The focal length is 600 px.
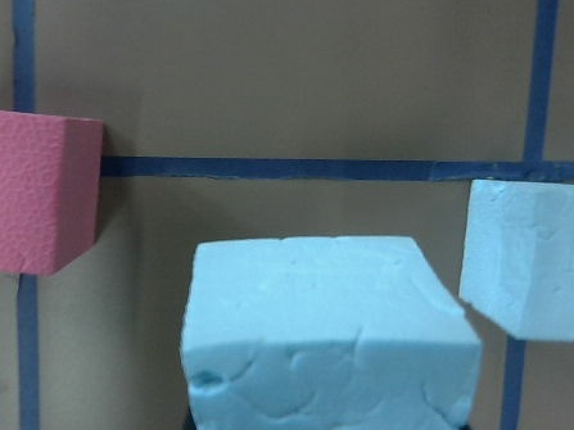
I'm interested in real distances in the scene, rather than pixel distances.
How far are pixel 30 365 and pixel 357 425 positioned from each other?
21.9 cm

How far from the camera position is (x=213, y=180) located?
286 mm

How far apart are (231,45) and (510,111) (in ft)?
0.455

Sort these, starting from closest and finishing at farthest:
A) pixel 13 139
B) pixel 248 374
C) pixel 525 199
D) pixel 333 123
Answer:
pixel 248 374, pixel 13 139, pixel 525 199, pixel 333 123

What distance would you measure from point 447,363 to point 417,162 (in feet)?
0.588

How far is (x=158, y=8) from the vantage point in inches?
10.78

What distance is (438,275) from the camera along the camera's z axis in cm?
30.3

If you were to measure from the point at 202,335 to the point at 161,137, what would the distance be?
173 mm

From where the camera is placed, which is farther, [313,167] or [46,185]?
[313,167]

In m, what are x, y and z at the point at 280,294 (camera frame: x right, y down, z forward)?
(-0.002, 0.019, 0.143)

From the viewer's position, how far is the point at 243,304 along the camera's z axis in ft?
0.450

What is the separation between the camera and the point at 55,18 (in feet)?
0.889

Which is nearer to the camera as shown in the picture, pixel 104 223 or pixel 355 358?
pixel 355 358

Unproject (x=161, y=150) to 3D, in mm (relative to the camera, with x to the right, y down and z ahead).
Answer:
(-60, -31, 283)

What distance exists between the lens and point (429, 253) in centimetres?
30.0

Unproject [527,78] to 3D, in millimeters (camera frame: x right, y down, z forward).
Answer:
(117, -66, 291)

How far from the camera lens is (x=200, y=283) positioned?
0.146 meters

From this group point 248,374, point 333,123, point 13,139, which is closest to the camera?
point 248,374

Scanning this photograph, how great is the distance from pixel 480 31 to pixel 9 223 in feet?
0.744

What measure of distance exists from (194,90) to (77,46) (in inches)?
2.26

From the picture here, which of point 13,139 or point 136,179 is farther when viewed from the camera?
point 136,179

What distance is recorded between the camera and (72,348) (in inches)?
11.52

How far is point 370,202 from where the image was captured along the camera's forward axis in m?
0.293
